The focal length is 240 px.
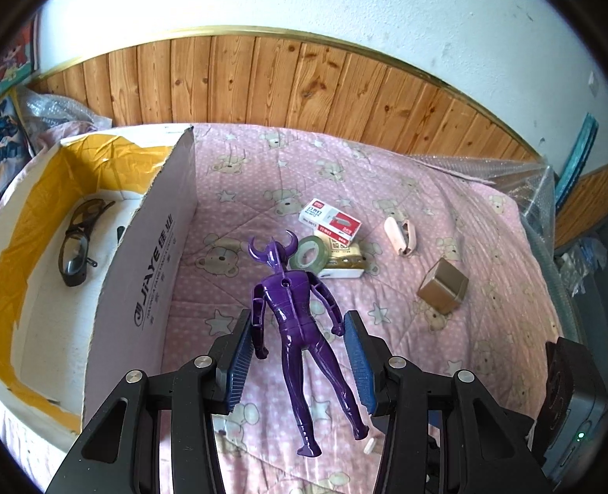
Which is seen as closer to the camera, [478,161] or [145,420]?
[145,420]

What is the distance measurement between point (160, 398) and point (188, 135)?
0.240 m

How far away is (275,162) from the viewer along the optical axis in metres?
0.405

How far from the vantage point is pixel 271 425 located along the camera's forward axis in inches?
6.62

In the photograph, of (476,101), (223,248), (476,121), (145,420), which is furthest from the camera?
(476,121)

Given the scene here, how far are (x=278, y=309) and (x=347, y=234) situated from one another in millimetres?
178

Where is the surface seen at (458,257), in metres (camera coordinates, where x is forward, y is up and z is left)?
(0.336, -0.016, -0.254)

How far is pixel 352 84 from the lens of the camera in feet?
1.373

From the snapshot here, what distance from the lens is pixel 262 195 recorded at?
0.344 metres

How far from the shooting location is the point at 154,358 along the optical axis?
15.9 cm

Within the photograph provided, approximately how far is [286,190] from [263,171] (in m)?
0.058

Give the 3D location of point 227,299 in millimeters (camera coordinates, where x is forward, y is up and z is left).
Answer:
(236, -54, 79)

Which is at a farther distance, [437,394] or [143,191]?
[143,191]

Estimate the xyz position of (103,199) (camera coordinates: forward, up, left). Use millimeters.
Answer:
(265, 74, 300)

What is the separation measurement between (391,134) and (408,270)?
1.214ft

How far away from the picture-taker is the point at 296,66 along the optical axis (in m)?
0.388

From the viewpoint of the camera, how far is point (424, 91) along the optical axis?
1.354ft

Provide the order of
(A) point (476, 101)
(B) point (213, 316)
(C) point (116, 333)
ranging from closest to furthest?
(C) point (116, 333) → (B) point (213, 316) → (A) point (476, 101)

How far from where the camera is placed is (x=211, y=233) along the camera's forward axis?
28.2 cm

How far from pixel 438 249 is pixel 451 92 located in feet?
1.284

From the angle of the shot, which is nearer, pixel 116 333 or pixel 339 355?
pixel 116 333

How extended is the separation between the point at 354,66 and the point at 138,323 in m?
0.541

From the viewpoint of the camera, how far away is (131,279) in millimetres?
127
